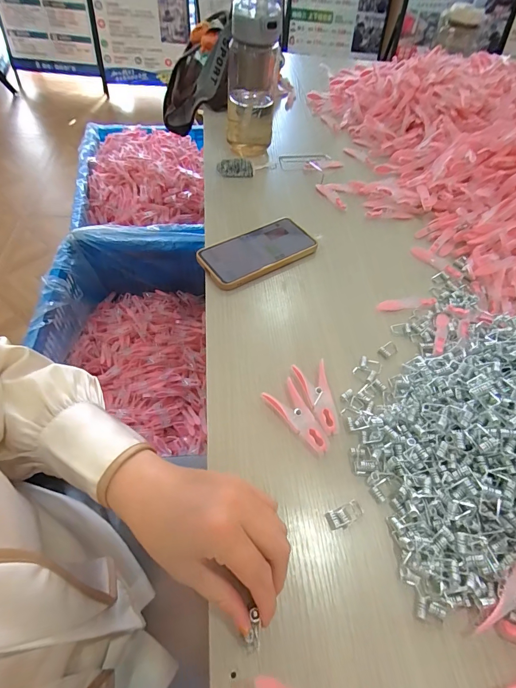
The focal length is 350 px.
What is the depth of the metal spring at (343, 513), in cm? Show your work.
Edges: (328, 524), (361, 508)
True size across the line of sight ≈ 3.1 cm
Size in the image = √((361 − 328)² + (524 − 508)²) = 37 px
Distance from the camera = focal length × true size / size in the image = 350 × 3.1 / 37 = 29.3 cm
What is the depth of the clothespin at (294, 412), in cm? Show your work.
Edges: (286, 383), (327, 449)
True size across the line of sight ≈ 7.5 cm
Size in the image = √((327 − 286)² + (449 − 383)²) = 78 px
Distance from the camera = focal length × true size / size in the image = 350 × 7.5 / 78 = 33.7 cm
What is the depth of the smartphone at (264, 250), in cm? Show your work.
Edges: (207, 273), (310, 235)
True size across the line of sight ≈ 14.9 cm
Size in the image = √((310 − 207)² + (273 − 235)²) = 110 px
Distance from the camera = focal length × true size / size in the image = 350 × 14.9 / 110 = 47.4 cm
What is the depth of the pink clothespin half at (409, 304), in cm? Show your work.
Edges: (376, 307), (435, 301)
True size across the line of sight ≈ 7.6 cm
Size in the image = √((435 − 376)² + (307 − 301)²) = 59 px
Distance from the camera = focal length × true size / size in the image = 350 × 7.6 / 59 = 45.1 cm
